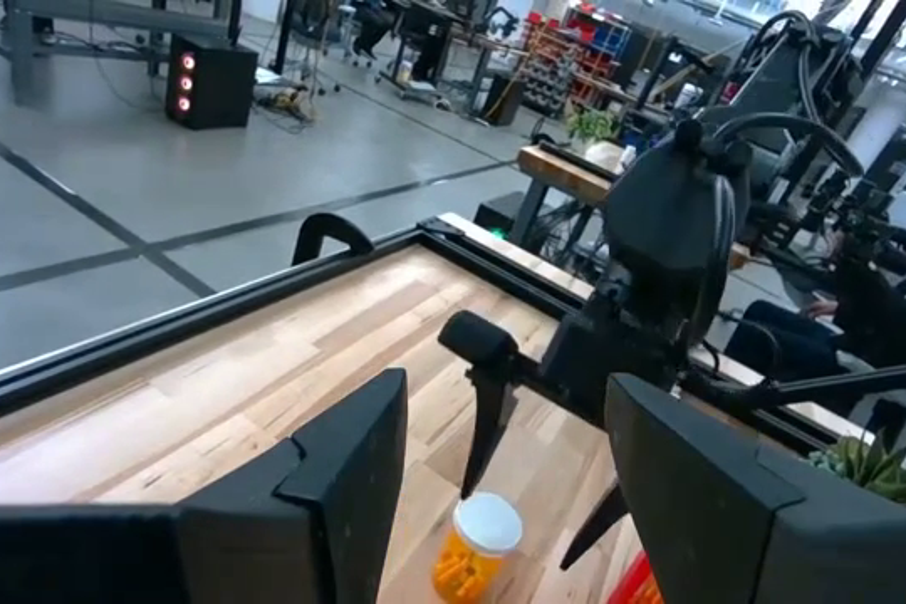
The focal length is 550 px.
Prompt: fingertips to the orange pill bottle at (485, 531) under 20cm?
A) Yes
B) No
Response: B)

